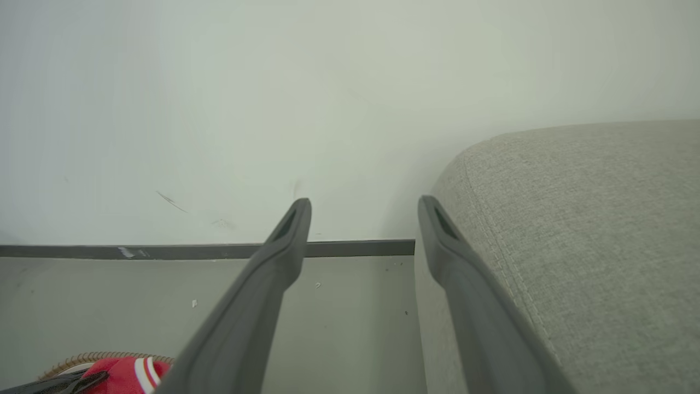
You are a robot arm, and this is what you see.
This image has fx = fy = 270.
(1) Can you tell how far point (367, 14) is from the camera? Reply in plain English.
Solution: I'd estimate 30.2 centimeters.
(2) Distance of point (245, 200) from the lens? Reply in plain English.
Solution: I'd say 50.0 centimeters.
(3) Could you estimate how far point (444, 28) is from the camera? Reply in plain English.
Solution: Point (444, 28) sits about 30.5 centimeters away.
